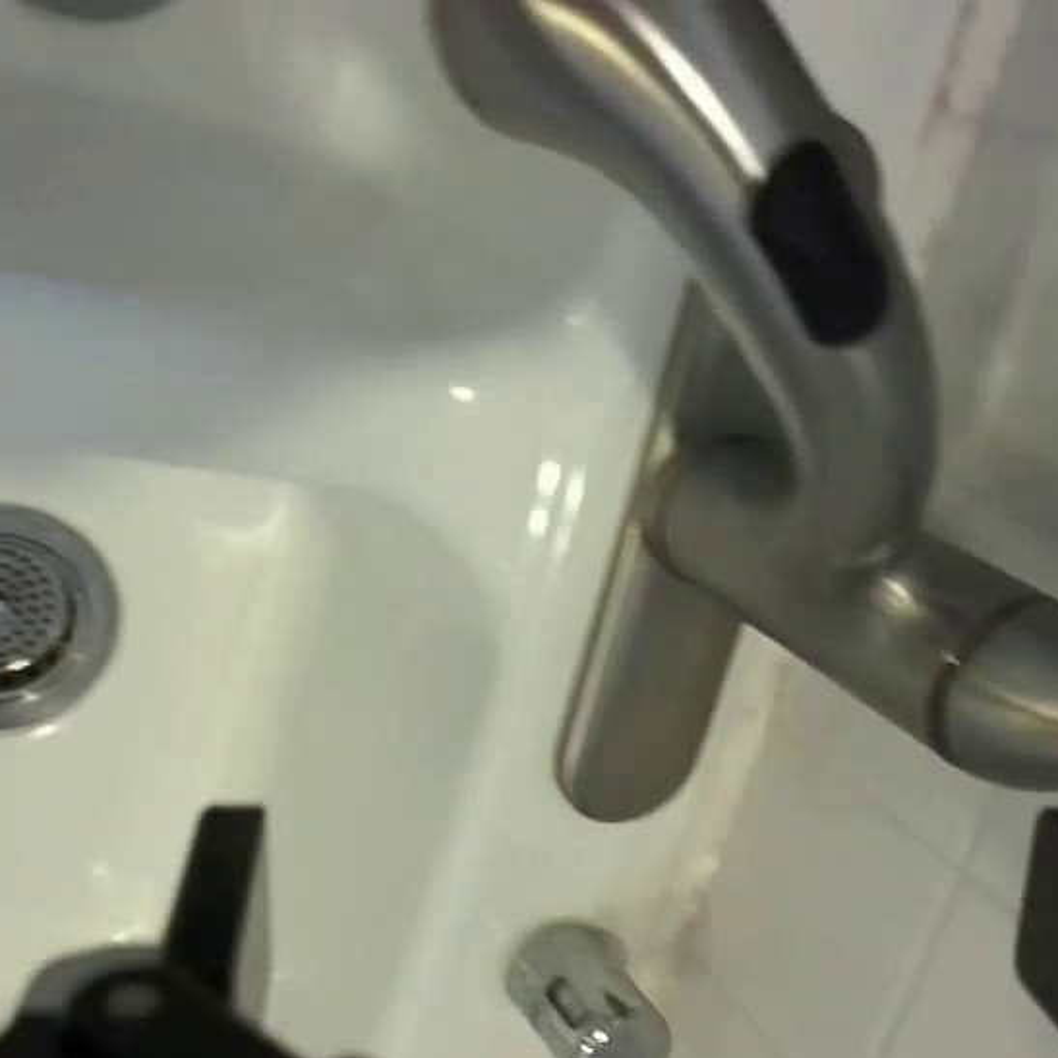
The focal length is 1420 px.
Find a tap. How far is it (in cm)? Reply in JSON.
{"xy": [879, 455], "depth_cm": 30.6}
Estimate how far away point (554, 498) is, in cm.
50.4
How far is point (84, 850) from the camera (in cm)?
72.8
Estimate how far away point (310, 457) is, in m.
0.49
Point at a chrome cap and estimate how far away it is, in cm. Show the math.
Pixel: (592, 1014)
Endpoints: (544, 1043), (631, 978)
Span in pixels = √((631 − 544)² + (1043 − 978)²) = 109 px
True span ≈ 4.2 cm
Depth = focal length × true span / span in pixels = 1420 × 4.2 / 109 = 54.7 cm
